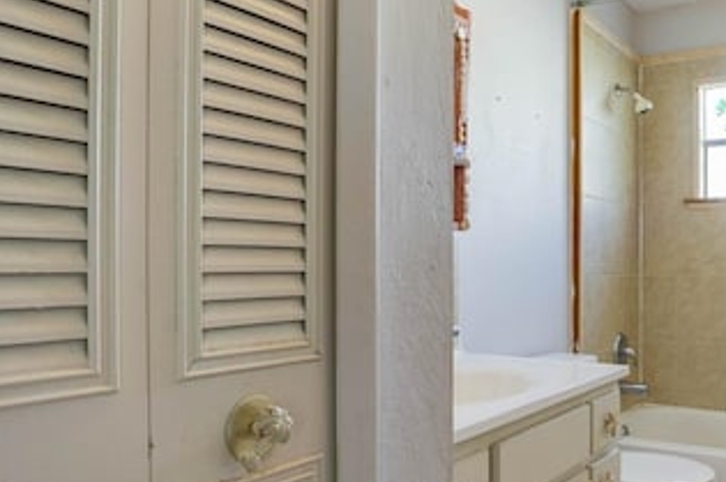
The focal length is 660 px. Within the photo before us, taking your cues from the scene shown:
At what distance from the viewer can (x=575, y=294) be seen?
2.73 metres

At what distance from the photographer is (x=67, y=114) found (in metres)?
0.71

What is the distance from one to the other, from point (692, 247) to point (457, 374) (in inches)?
84.0

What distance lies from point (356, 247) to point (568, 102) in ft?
7.15

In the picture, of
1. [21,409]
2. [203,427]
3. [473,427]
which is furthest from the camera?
[473,427]

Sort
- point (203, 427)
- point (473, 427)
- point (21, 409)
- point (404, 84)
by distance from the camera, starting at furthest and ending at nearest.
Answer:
point (473, 427), point (404, 84), point (203, 427), point (21, 409)

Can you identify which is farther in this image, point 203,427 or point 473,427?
point 473,427

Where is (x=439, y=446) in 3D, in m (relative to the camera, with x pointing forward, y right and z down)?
(1.00, 0.12, 0.32)

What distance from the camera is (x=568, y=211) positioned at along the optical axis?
2.75 meters

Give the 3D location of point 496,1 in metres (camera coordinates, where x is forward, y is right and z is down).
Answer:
(2.35, 0.49, -0.86)

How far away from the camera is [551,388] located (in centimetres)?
140

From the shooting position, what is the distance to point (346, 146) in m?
0.91

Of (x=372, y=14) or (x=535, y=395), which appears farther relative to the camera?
(x=535, y=395)

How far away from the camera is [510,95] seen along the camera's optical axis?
7.90 feet

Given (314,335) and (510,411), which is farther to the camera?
(510,411)

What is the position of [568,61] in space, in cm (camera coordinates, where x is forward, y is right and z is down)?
(281, 91, -79)

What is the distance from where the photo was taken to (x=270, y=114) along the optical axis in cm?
87

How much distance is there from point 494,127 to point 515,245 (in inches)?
17.3

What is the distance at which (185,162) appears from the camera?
0.78m

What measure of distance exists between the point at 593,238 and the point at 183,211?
247 centimetres

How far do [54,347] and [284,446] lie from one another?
0.30 metres

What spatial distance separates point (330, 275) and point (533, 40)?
77.8 inches

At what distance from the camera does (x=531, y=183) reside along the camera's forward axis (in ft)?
8.25
